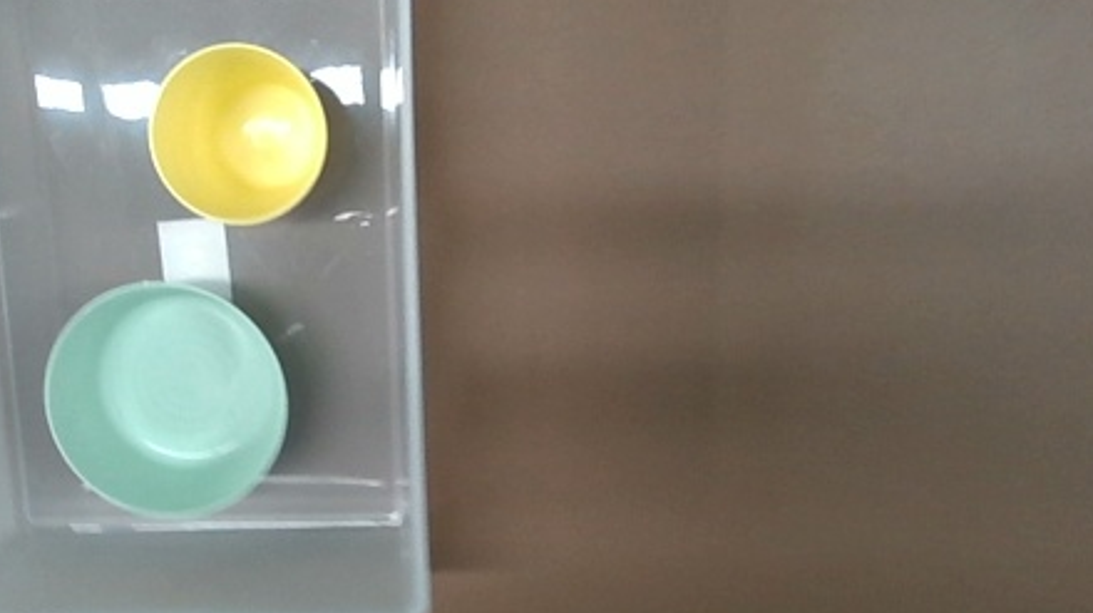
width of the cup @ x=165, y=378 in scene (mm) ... 120
